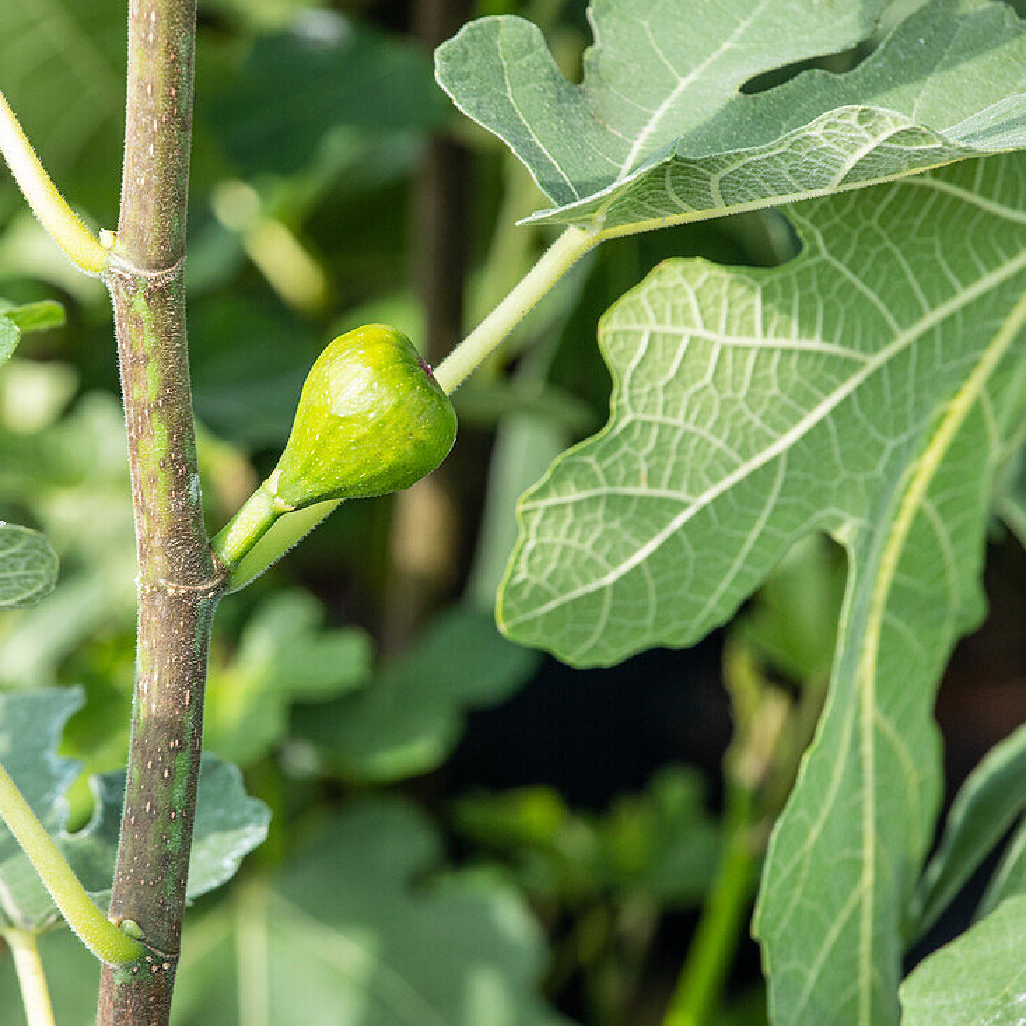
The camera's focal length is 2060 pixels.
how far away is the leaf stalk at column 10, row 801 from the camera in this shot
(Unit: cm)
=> ~29.9 cm
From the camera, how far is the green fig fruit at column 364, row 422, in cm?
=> ~29.1 cm
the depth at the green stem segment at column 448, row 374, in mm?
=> ~313 mm
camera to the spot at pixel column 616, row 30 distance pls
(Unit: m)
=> ~0.355 m
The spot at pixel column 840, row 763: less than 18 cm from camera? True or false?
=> false
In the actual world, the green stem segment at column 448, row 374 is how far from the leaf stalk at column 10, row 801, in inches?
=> ~3.6 in
